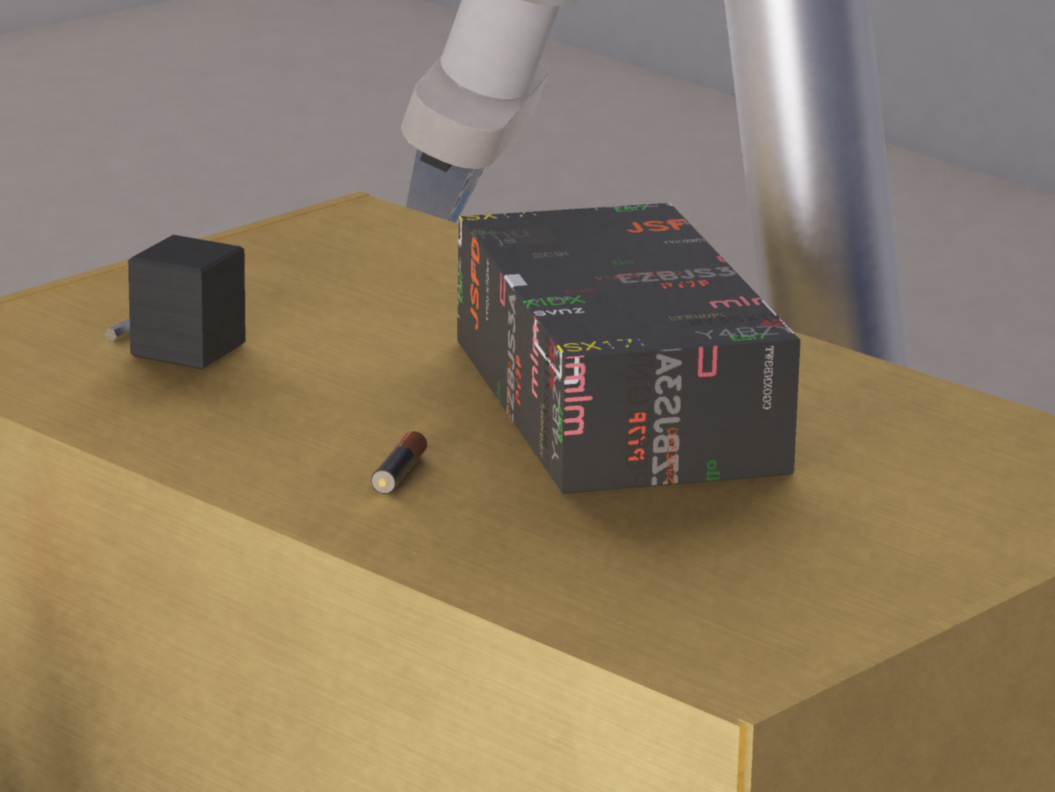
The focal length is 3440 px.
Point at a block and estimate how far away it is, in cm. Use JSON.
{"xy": [186, 301], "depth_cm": 149.6}
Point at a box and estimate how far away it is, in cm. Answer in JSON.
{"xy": [626, 348], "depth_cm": 137.0}
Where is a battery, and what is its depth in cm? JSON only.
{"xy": [399, 462], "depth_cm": 138.6}
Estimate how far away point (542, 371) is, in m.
1.398
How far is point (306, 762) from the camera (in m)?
1.366
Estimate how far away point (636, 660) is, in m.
1.240
